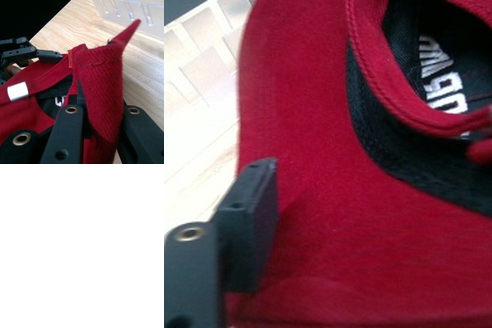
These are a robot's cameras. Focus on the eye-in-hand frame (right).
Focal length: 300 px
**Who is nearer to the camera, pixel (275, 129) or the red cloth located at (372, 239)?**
The red cloth located at (372, 239), it seems.

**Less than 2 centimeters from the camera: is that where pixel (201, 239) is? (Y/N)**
N

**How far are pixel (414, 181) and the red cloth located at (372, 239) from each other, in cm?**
Looks like 3 centimeters.

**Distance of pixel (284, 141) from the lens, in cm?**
15 centimeters or so.

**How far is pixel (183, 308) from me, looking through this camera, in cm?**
I'd say 4 centimeters.

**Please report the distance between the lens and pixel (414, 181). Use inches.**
Roughly 4 inches from the viewpoint.

